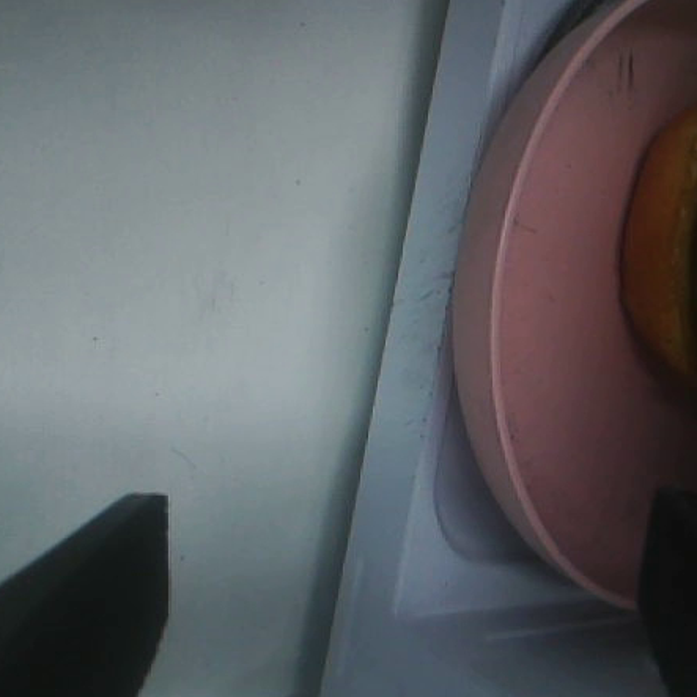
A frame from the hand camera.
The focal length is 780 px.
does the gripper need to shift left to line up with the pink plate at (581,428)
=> no
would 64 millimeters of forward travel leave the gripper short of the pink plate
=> yes
